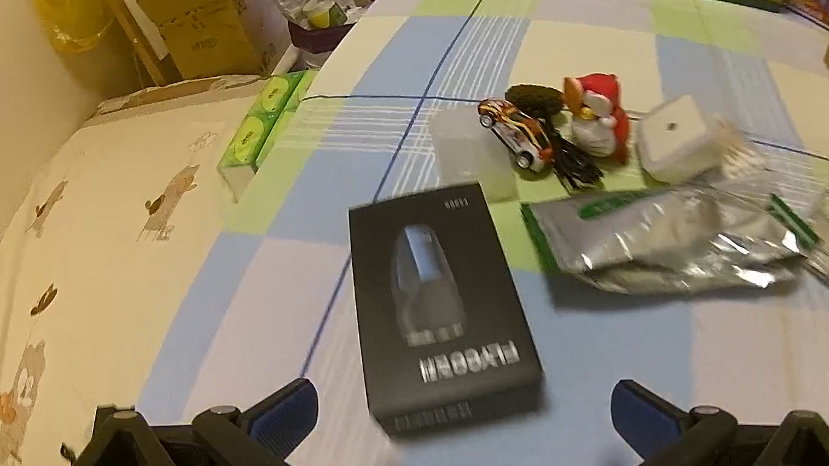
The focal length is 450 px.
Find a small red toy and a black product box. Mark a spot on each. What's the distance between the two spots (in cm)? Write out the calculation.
Small red toy: pixel (600, 122), depth ~ 29.0 cm
Black product box: pixel (449, 352), depth ~ 19.9 cm
Gap in the image plane ~ 17.2 cm
Depth gap = 29.0 - 19.9 = 9.1 cm
Distance = sqrt(gap in the image plane**2 + depth gap**2) = sqrt(17.2**2 + 9.1**2) = 19.5 cm
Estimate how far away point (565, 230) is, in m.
0.25
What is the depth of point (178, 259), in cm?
66.9
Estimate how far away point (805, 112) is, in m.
0.35
